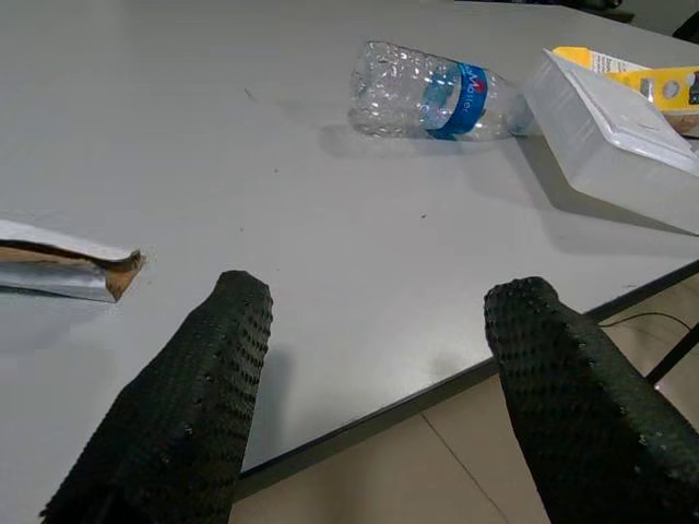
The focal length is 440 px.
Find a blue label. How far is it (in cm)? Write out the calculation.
Position in the image: (466, 114)
Opposite edges: (451, 134), (478, 68)
Size in pixels = √((478 - 451)² + (134 - 68)²) = 71 px
Actual size ≈ 4.8 cm
Distance from the camera = focal length · actual size / size in pixels = 440 · 4.8 / 71 = 29.7 cm
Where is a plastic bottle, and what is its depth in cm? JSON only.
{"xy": [409, 92], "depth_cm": 30.0}
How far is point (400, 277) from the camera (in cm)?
19.9
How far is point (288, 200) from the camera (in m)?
0.23
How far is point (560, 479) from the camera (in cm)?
7.2
